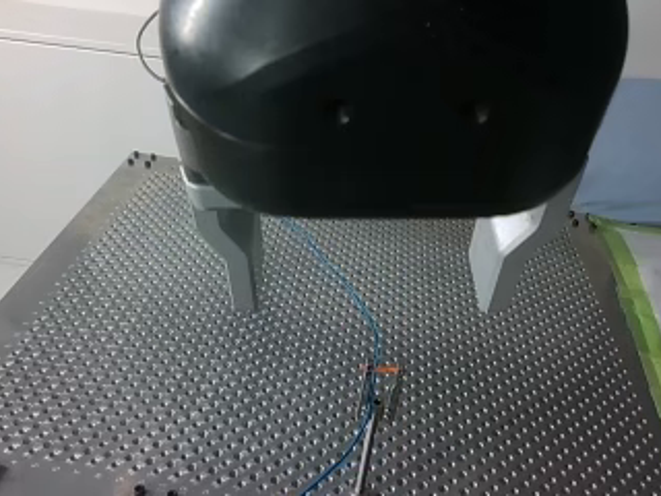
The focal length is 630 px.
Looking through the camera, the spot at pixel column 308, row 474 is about 0.596 m away.
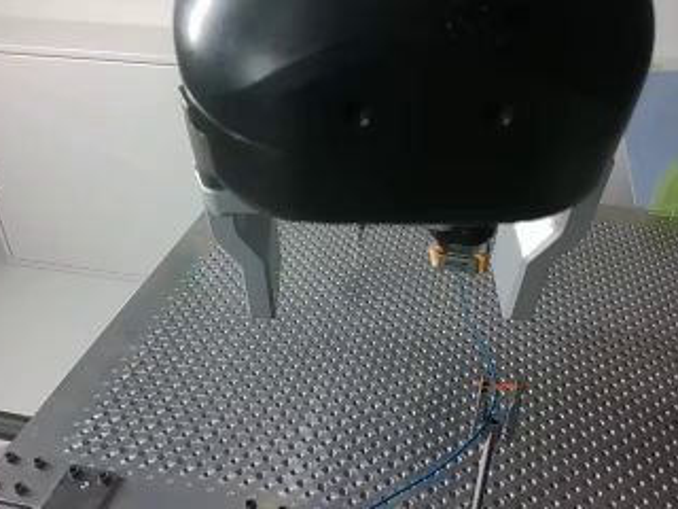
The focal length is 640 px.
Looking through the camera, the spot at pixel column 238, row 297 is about 0.839 m away.
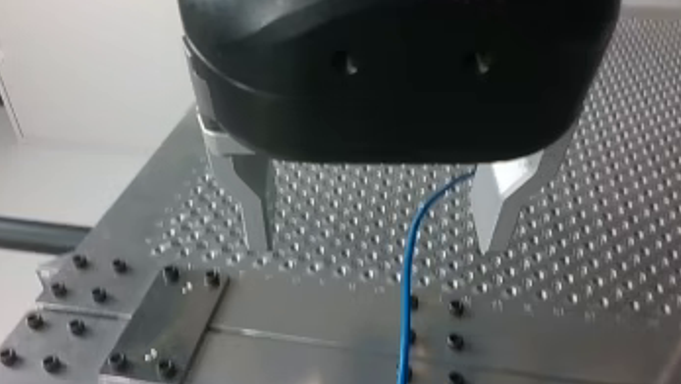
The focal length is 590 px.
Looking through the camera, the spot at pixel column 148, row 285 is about 0.418 m away.
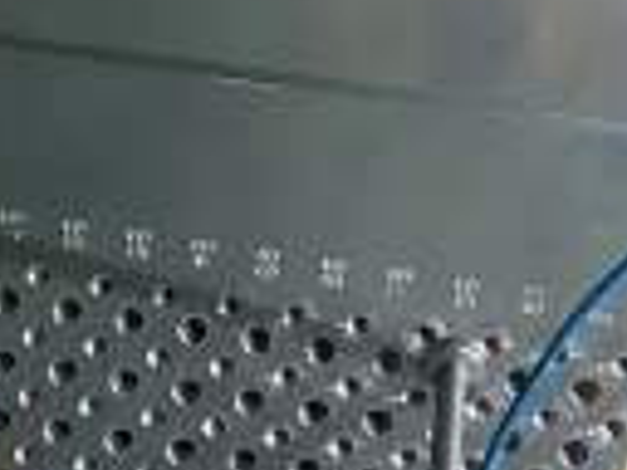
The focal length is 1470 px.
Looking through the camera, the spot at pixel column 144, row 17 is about 0.429 m away.
